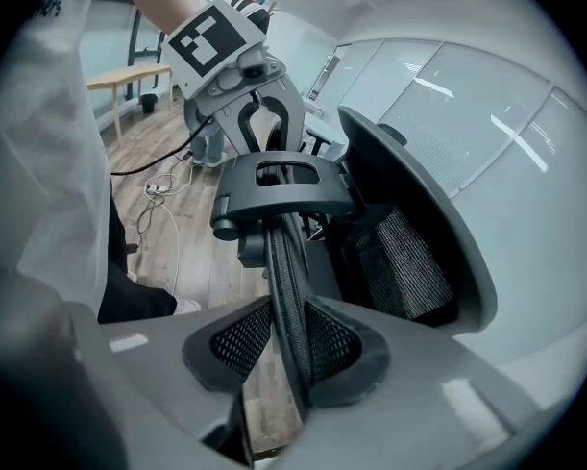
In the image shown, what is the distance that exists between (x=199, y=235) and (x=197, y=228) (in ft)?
0.211

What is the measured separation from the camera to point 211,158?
1.381 m

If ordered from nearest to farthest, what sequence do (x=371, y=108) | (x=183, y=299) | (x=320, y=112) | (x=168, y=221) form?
(x=183, y=299) → (x=168, y=221) → (x=371, y=108) → (x=320, y=112)

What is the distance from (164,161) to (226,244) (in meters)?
1.198

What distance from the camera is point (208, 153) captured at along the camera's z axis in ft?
4.392

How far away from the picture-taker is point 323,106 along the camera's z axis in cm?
239.4

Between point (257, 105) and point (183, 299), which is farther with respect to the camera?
point (183, 299)

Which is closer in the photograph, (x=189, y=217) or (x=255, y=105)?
(x=255, y=105)

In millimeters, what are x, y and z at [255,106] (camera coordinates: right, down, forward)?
(-47, -155, 137)

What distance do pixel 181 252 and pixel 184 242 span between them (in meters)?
0.082

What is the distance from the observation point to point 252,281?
3.469ft

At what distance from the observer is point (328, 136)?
1.333 metres

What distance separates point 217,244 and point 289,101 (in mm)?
1132

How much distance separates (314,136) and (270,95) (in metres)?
1.179

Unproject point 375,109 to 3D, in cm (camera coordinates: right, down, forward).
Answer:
(100.2, -153.4, 128.6)

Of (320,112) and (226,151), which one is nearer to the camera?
(226,151)

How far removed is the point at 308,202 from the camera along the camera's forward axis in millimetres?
117

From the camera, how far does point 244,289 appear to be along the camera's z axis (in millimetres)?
1003

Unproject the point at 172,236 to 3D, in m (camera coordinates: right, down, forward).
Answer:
(-0.919, 0.021, 0.919)

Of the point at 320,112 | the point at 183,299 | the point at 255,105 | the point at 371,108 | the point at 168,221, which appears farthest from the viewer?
the point at 320,112

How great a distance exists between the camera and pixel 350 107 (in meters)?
1.682

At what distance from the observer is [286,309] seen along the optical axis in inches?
4.15

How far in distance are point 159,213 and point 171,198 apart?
18.1 cm
